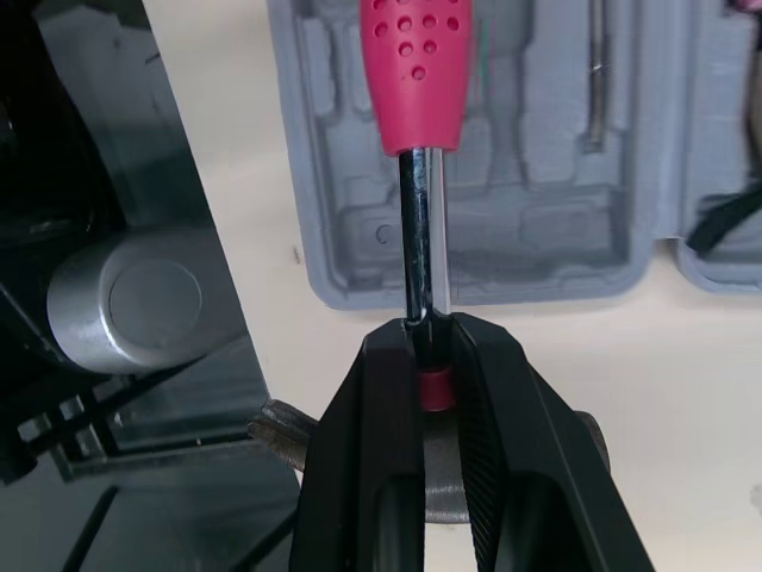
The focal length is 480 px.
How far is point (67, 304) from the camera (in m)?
0.271
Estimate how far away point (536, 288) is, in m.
0.163
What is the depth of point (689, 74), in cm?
14.4
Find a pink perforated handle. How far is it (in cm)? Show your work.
Location: (417, 41)
Edge pixels: (368, 77), (468, 77)
Apparent span = 468 - 368 = 100 px
Real span: about 2.0 cm
Depth = focal length * real span / apparent span = 480 * 2.0 / 100 = 9.6 cm
